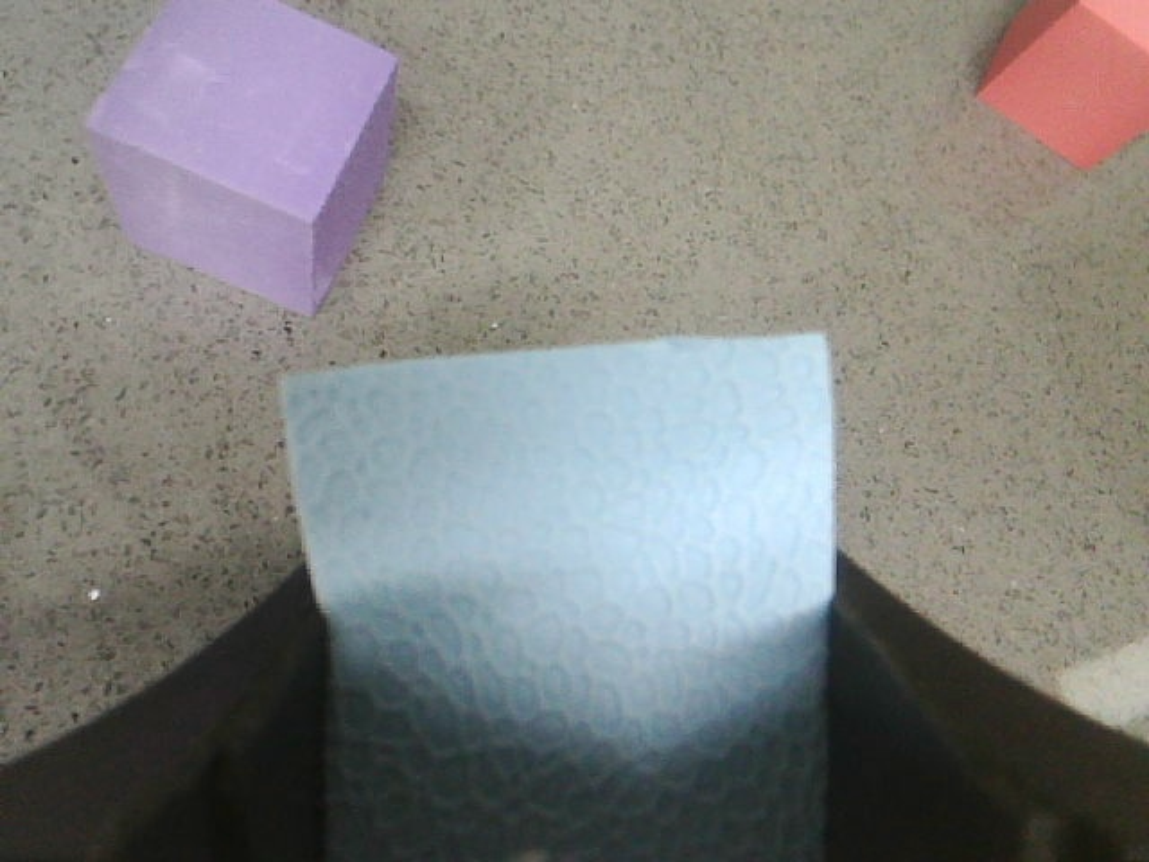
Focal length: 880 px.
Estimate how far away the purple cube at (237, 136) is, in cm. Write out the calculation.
True size ≈ 7.6 cm
Opposite edges: (115, 81), (371, 197)
Size in pixels = sqrt((371 - 115)^2 + (197 - 81)^2) = 281 px
Distance from the camera = focal length * true size / size in pixels = 880 * 7.6 / 281 = 23.8 cm
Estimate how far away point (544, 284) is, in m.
0.305
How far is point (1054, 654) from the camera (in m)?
0.312
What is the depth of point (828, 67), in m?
0.380
